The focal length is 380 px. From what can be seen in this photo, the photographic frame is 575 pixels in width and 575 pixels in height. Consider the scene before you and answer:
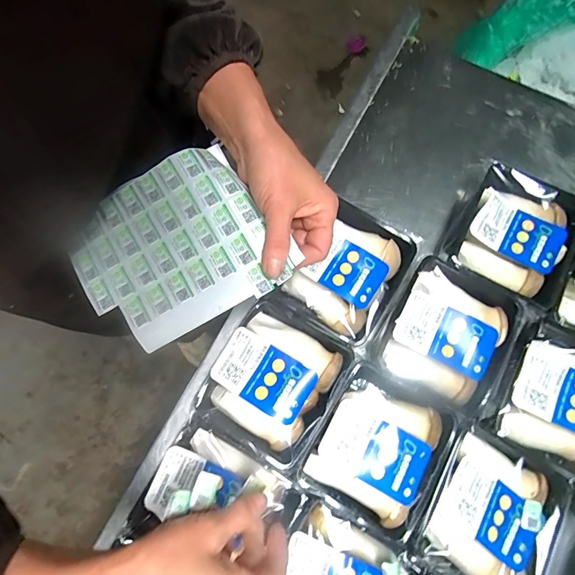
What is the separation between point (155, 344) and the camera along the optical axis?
313 mm

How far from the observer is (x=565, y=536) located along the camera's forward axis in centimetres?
39.9

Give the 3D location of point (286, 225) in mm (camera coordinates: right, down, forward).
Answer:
(-1, -47, 289)

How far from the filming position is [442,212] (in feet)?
1.607

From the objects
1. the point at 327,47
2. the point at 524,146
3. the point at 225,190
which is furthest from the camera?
the point at 327,47

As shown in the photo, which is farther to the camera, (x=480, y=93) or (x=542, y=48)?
(x=542, y=48)

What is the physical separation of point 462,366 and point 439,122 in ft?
1.104

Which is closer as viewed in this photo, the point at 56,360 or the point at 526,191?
the point at 526,191

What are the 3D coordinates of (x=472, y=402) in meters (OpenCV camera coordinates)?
(0.189, 0.117, 0.388)

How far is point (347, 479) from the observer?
14.57 inches

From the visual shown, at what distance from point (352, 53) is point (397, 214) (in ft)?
3.974

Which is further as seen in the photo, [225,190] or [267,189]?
[225,190]

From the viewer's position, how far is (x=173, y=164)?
0.315 metres

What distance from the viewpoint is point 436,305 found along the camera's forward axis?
403 mm

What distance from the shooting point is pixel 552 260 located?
1.360ft

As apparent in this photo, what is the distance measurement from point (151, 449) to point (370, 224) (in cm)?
34.4

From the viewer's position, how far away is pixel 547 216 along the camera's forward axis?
429mm

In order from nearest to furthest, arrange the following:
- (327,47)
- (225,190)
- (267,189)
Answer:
(267,189), (225,190), (327,47)

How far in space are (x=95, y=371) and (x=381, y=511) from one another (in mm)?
1087

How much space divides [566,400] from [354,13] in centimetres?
160.1

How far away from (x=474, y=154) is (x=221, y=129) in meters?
0.352

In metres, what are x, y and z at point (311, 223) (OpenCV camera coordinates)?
(0.020, -0.053, 0.314)

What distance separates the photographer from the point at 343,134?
0.475 m
